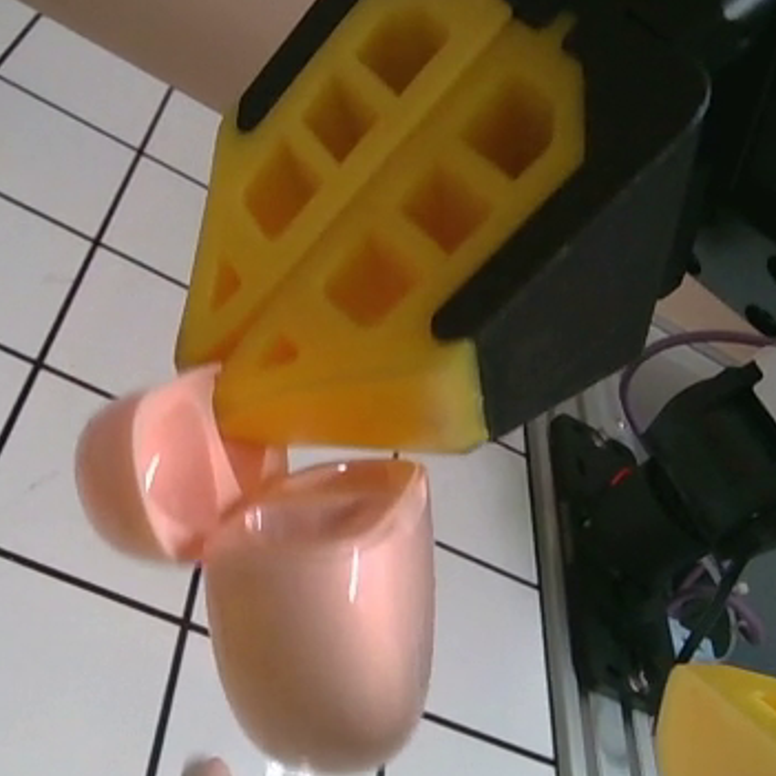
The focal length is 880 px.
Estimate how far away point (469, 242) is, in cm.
10.1
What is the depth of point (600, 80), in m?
0.10
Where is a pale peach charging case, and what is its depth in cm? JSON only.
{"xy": [319, 553], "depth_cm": 8.5}
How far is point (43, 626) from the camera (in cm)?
33.9
